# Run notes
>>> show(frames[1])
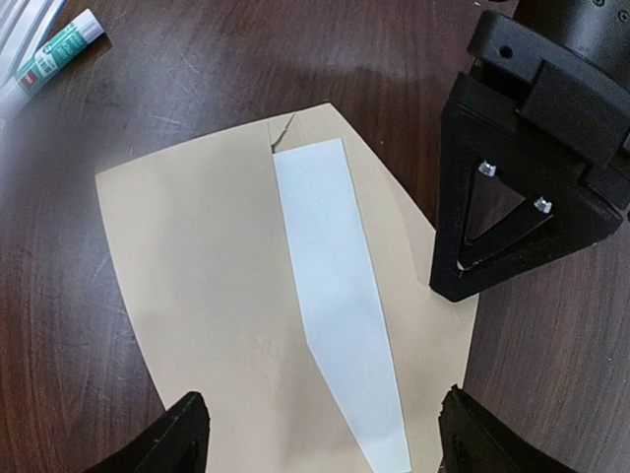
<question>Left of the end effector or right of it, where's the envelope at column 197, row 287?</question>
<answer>left</answer>
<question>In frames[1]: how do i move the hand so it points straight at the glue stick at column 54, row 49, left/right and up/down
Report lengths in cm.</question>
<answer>left 15.7 / up 13.3</answer>
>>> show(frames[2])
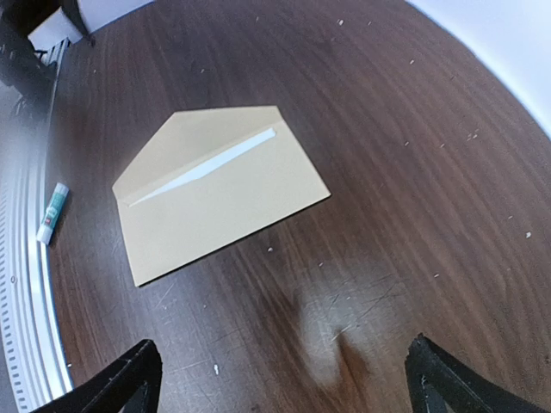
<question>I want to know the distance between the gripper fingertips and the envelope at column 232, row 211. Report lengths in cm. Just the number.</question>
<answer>21.0</answer>
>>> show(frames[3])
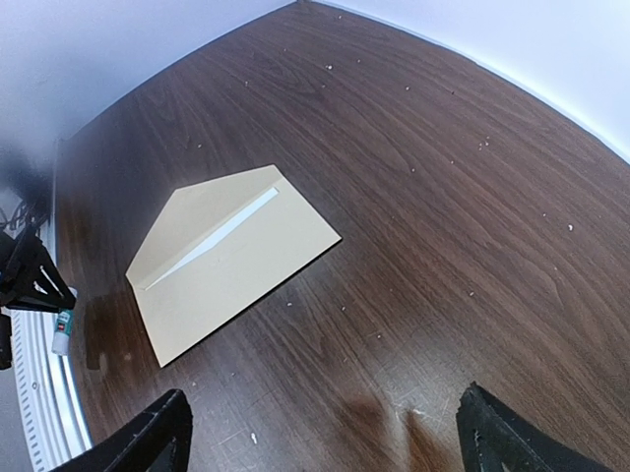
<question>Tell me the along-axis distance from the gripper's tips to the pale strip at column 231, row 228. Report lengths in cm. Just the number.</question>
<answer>26.3</answer>
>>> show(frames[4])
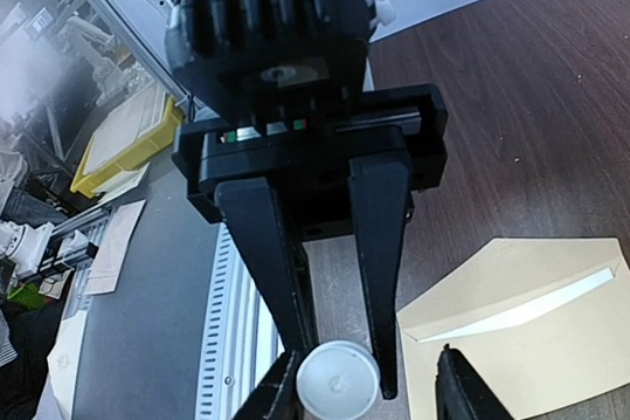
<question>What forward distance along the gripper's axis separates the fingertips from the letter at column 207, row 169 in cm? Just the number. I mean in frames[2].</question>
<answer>24.0</answer>
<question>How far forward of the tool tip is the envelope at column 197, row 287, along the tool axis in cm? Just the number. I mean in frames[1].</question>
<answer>6.6</answer>
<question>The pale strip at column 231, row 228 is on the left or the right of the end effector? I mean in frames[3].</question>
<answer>left</answer>
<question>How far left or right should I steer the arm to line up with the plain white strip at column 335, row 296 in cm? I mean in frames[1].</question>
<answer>right 0.6</answer>
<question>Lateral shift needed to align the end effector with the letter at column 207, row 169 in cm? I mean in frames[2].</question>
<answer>left 8.2</answer>
